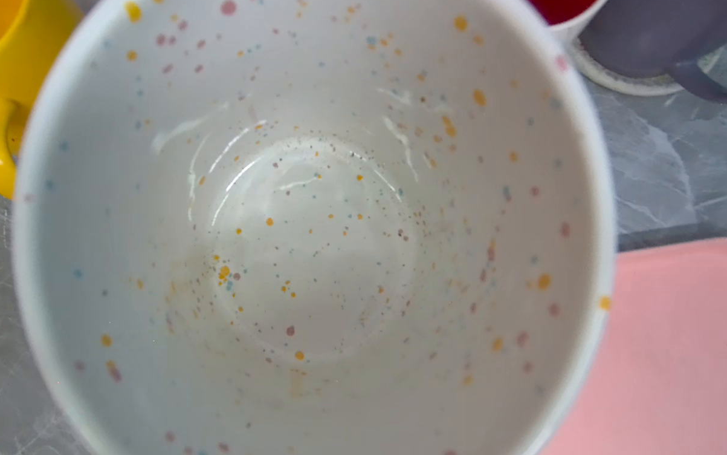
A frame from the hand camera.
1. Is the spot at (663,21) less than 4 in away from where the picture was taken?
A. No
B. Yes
A
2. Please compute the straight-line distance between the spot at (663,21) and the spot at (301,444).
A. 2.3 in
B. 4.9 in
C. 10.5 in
C
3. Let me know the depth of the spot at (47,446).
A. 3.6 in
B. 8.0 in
B
